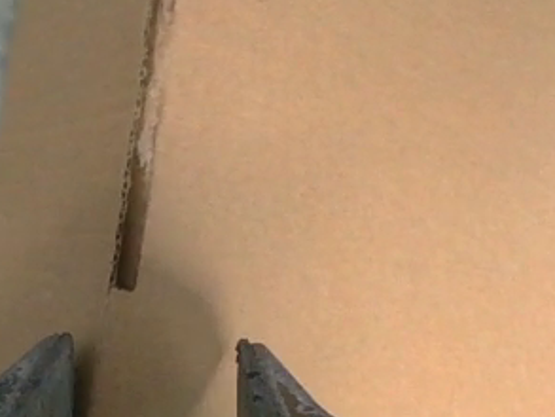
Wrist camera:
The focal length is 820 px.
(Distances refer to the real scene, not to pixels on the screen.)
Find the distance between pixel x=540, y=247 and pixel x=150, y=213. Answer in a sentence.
As the crow flies, pixel x=540, y=247 to pixel x=150, y=213 is 0.125 m.
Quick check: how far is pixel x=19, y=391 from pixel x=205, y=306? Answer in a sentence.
Going straight from pixel x=19, y=391 to pixel x=205, y=306 covers 0.058 m.
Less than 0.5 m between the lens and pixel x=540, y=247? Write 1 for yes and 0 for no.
1
